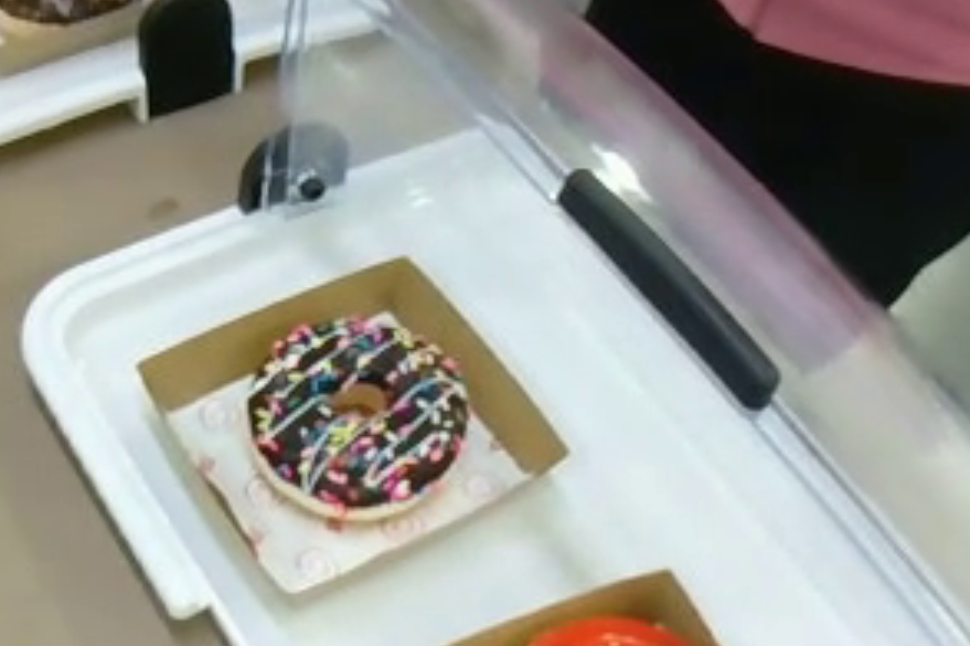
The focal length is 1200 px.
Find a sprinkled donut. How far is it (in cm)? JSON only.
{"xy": [355, 402], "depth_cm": 50.0}
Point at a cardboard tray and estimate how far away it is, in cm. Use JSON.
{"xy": [223, 352], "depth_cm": 52.2}
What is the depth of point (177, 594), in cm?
45.6
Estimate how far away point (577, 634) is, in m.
0.457
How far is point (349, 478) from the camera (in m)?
0.486
